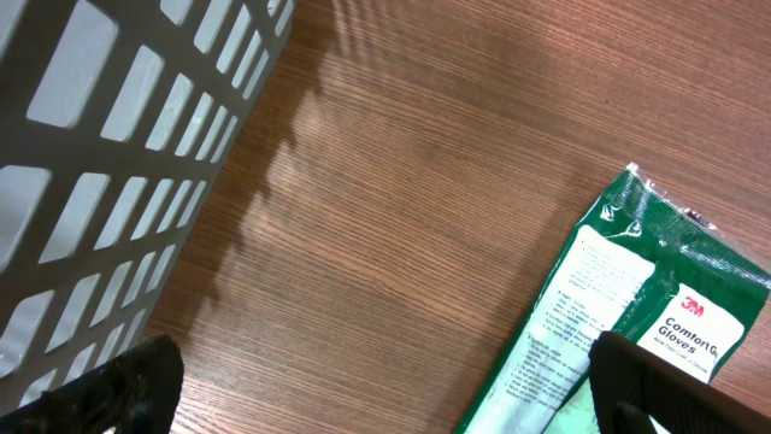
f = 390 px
- How much should the claw move across and up or down to aim at the grey basket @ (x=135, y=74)?
- left by 2.6 in and up by 2.4 in
